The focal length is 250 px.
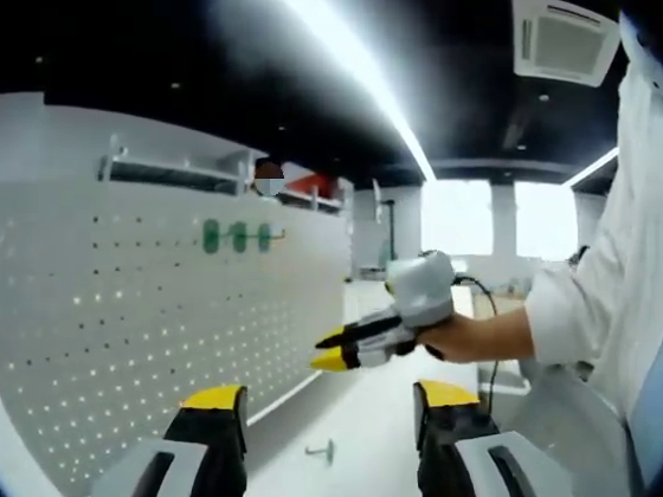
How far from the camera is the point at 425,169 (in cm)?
465.3

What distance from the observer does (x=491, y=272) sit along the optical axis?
4.468 meters

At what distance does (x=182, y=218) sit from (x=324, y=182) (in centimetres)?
469.9

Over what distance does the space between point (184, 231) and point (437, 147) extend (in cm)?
461.5

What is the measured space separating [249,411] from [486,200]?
554.6cm

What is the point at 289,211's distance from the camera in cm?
44.9

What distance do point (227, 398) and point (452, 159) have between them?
209.19 inches

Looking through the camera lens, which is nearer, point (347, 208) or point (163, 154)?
point (163, 154)

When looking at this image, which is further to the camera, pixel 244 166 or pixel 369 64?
pixel 244 166

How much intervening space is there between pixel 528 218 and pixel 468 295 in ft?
14.324

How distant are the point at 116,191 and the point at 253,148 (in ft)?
13.075

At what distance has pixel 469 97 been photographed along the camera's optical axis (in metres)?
2.411

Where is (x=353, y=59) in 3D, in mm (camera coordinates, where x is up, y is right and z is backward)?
(1710, 203, -1796)

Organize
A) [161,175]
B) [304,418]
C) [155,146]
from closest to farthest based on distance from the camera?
[304,418] < [161,175] < [155,146]

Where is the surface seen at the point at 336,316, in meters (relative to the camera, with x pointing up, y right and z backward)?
(-0.172, 0.014, -0.624)

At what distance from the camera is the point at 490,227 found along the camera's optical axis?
4.495 meters

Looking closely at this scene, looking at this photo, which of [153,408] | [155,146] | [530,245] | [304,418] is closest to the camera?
[153,408]

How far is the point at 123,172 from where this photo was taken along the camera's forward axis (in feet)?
5.376

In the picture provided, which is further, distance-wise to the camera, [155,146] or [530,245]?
[530,245]

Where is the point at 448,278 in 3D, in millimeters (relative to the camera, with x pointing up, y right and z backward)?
(-30, 123, -245)

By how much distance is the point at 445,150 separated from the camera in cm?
407.2

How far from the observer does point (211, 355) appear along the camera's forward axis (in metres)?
0.291

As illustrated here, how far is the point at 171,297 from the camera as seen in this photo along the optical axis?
9.70 inches
